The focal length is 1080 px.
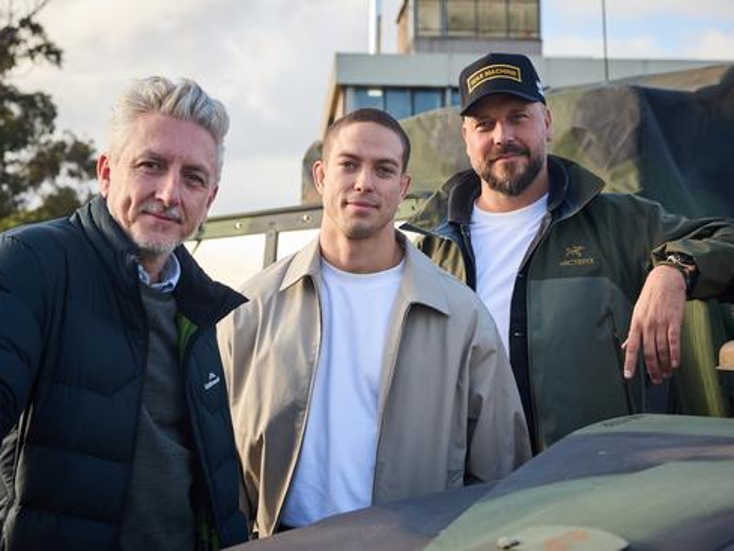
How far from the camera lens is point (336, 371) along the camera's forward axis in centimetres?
295

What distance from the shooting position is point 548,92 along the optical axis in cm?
560

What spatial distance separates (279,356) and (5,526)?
3.31 feet

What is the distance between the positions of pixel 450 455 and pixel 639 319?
2.02ft

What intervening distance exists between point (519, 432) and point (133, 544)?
1.21 m

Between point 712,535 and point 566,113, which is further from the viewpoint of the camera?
point 566,113

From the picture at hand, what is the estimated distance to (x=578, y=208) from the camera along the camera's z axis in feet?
11.9

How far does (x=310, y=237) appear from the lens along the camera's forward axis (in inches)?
195

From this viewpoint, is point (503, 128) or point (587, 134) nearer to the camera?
point (503, 128)

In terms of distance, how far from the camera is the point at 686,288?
9.68ft

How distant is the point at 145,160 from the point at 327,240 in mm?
896

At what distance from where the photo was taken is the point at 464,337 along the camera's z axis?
9.77 ft

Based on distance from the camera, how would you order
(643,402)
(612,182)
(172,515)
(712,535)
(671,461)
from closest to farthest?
1. (712,535)
2. (671,461)
3. (172,515)
4. (643,402)
5. (612,182)

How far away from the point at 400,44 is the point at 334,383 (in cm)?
3714

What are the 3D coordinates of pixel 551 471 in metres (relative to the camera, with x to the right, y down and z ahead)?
(0.32, 0.34, 1.87)

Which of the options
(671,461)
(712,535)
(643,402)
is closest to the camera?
(712,535)

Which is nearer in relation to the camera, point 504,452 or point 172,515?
point 172,515

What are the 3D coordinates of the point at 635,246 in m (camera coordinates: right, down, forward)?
(0.90, -0.10, 3.63)

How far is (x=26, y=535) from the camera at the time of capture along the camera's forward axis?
206cm

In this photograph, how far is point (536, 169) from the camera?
3.70 m

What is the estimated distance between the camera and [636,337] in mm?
2724

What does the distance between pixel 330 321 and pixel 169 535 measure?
93 centimetres

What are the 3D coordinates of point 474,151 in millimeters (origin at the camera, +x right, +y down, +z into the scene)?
(372, -430, 3743)
